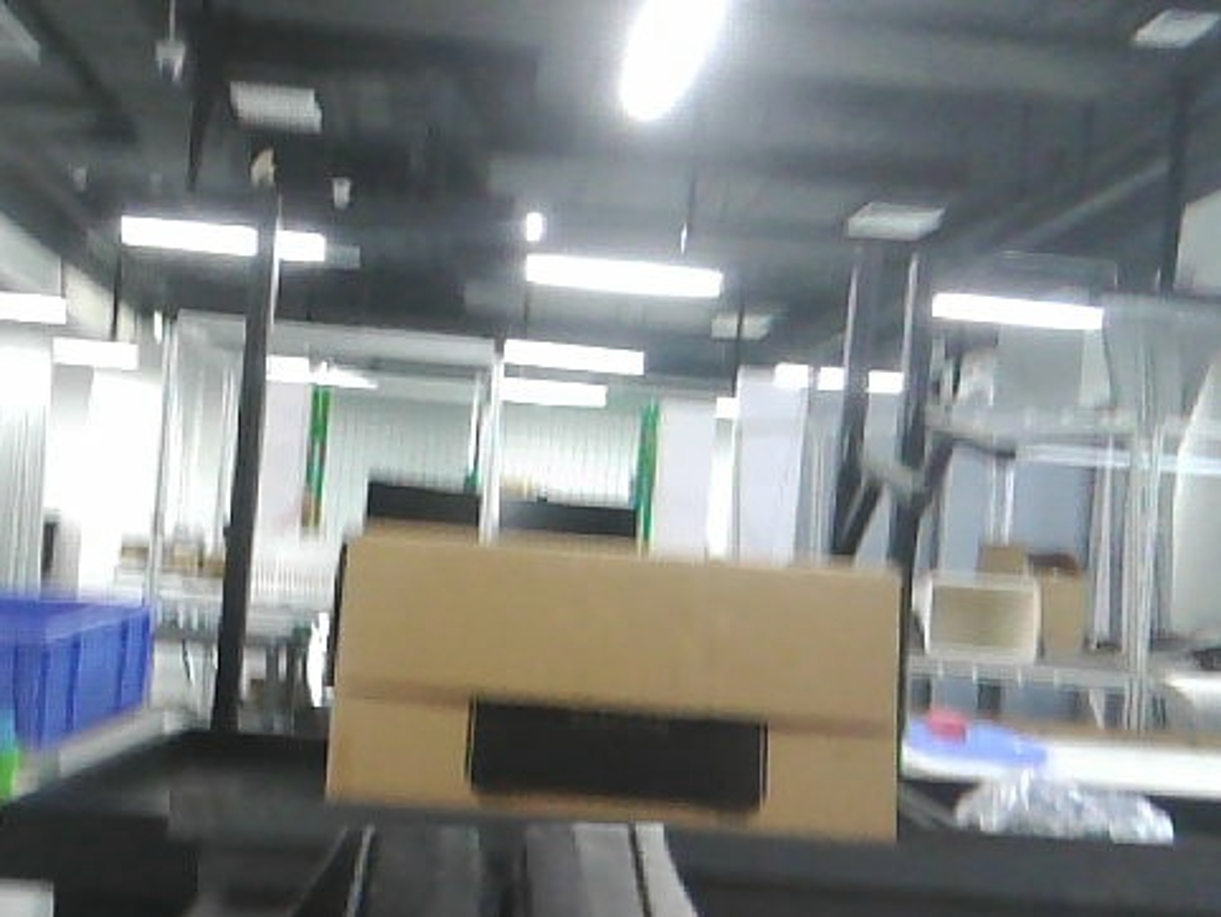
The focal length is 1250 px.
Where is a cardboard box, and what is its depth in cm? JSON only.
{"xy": [609, 692], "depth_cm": 99.8}
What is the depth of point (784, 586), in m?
1.011
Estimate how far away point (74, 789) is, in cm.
145.9
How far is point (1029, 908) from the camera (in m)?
0.976
